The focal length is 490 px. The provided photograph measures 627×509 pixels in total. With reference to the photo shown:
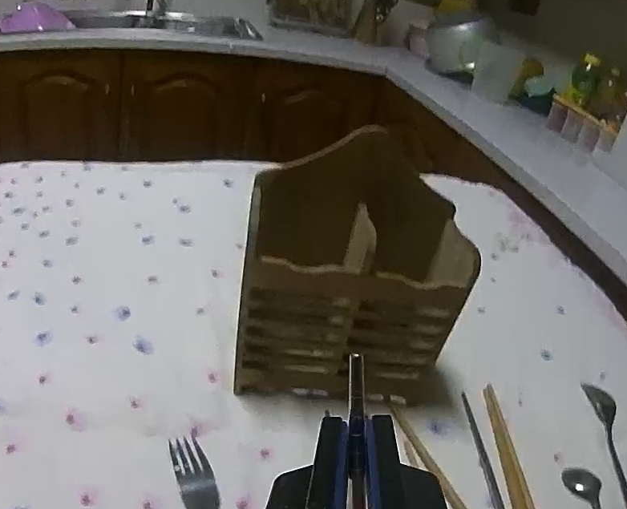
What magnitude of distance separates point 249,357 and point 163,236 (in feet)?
0.709

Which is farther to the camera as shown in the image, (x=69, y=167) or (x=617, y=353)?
(x=69, y=167)

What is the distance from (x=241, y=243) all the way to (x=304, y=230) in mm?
176

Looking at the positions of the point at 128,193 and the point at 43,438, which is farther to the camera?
the point at 128,193

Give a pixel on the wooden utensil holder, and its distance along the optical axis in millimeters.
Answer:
[311,292], 302 millimeters

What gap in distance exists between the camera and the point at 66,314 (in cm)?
37.2

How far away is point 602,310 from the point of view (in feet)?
1.798

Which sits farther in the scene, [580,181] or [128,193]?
[580,181]

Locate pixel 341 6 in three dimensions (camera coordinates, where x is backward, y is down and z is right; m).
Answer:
(-1.568, -0.867, 0.081)

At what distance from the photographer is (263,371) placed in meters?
0.338

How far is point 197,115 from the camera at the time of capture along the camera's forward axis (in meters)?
1.295

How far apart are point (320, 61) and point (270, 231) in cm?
108.7

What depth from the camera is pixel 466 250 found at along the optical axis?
0.316 m

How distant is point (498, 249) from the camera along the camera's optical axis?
24.31 inches

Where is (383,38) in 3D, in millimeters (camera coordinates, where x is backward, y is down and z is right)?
(-1703, -805, 245)

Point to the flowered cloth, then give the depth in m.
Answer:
[38, 340], 0.341 m

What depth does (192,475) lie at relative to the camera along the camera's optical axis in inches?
10.99

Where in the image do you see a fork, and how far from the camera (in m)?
(195, 485), 0.274 m

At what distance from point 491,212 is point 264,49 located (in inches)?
32.42

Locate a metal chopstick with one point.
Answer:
(355, 372)

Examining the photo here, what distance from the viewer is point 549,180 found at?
77.8cm
